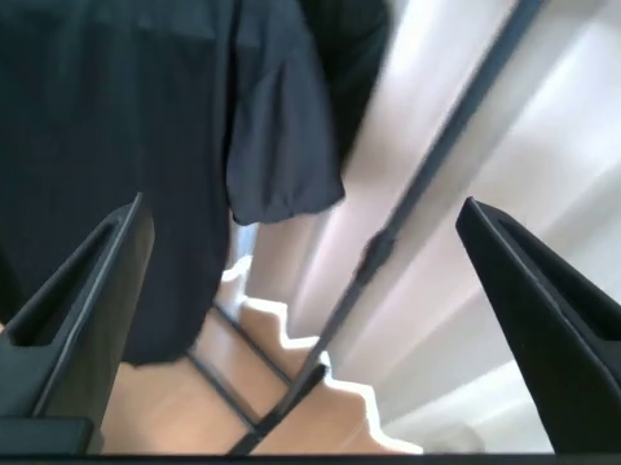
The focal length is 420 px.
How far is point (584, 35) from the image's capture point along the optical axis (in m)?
0.44

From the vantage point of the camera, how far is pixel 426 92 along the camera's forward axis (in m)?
0.62

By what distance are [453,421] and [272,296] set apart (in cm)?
59.8

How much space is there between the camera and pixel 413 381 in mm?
1011

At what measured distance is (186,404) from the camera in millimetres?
1119

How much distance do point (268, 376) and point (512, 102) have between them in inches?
38.74

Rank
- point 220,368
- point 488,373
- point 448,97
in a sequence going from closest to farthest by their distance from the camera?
point 448,97 → point 488,373 → point 220,368

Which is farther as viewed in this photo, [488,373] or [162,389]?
[162,389]

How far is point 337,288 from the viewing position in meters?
1.06

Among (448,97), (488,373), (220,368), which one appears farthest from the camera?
(220,368)

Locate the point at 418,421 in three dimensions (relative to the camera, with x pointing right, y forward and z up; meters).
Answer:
(0.263, 1.044, -0.466)

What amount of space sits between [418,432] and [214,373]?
575mm

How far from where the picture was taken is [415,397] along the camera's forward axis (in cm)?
99.6

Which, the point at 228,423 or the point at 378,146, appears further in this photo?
the point at 228,423

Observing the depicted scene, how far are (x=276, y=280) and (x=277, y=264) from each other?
86 millimetres

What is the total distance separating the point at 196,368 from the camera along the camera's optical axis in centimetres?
117.9

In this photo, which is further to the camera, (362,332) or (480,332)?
(362,332)

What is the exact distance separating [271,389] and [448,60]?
97.7 centimetres

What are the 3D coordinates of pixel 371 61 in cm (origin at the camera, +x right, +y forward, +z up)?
(8.5, 59.7, 24.3)

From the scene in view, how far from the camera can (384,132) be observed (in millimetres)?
677

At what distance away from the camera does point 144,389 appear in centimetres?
111.5

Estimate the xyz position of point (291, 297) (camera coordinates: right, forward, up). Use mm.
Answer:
(-57, 1213, -189)

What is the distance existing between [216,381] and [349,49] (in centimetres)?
94.9
